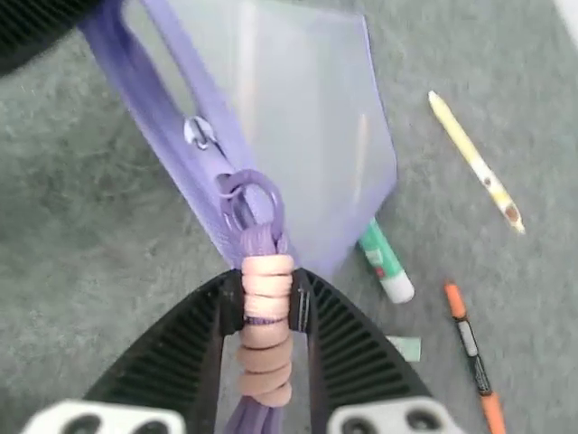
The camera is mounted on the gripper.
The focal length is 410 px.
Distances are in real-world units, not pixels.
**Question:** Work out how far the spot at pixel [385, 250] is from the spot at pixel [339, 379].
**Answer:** ~21.6 cm

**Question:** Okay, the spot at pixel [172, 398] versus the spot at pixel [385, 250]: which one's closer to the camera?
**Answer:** the spot at pixel [172, 398]

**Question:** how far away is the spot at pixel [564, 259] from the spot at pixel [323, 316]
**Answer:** ~34.5 cm

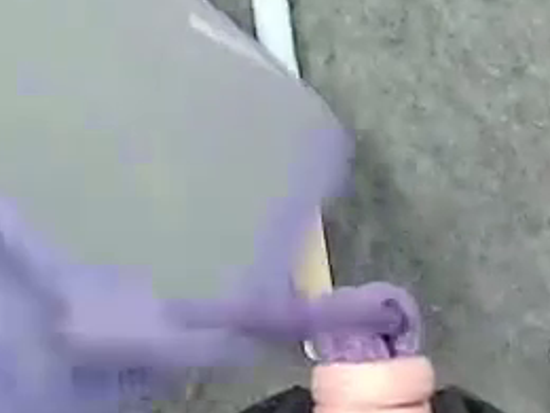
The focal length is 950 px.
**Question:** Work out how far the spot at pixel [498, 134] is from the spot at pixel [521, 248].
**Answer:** ~4.2 cm

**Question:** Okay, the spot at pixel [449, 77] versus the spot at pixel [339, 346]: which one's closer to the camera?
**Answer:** the spot at pixel [339, 346]

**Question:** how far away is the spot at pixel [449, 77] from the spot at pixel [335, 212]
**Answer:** ~6.5 cm

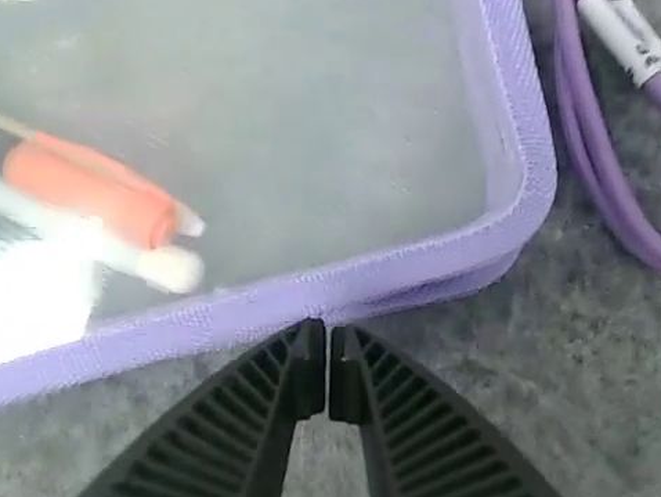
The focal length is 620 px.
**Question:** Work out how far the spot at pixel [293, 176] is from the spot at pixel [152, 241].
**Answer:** ~4.1 cm

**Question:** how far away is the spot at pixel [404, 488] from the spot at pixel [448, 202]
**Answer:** ~9.7 cm

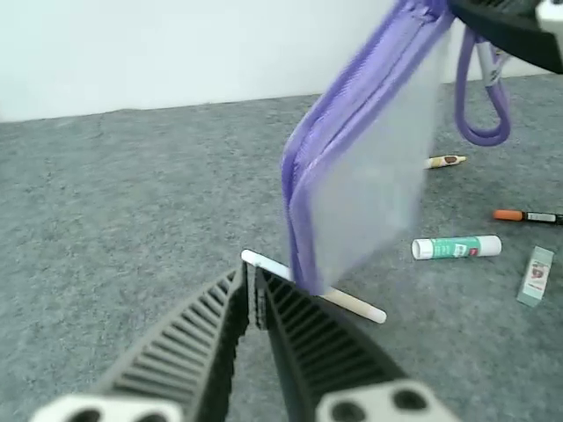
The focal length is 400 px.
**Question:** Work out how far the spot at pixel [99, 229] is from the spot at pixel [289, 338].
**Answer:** ~35.1 cm

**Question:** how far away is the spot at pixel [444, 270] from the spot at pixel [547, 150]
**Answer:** ~24.4 cm

